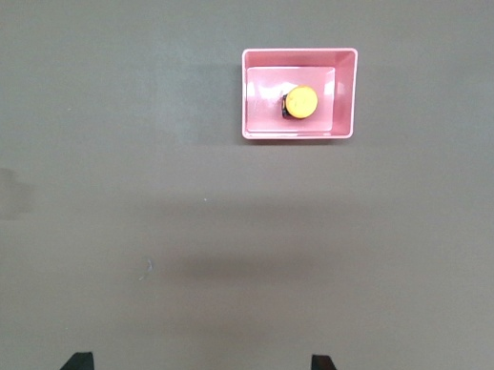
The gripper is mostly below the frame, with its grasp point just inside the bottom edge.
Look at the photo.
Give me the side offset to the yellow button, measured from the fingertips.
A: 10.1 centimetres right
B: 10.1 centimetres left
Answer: A
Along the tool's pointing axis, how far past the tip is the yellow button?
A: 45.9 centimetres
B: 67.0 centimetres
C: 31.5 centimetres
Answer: C
